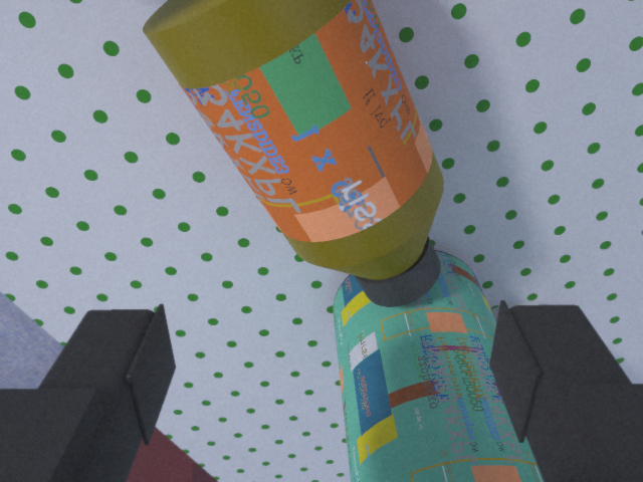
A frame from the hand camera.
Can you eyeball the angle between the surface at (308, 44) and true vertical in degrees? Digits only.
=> 67
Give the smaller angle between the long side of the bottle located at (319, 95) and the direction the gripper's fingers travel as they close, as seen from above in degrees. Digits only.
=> 65
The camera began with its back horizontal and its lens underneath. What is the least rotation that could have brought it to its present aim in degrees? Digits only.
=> 38
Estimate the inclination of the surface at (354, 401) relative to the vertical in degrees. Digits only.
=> 0
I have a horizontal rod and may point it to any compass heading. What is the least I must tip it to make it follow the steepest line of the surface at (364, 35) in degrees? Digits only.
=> 55
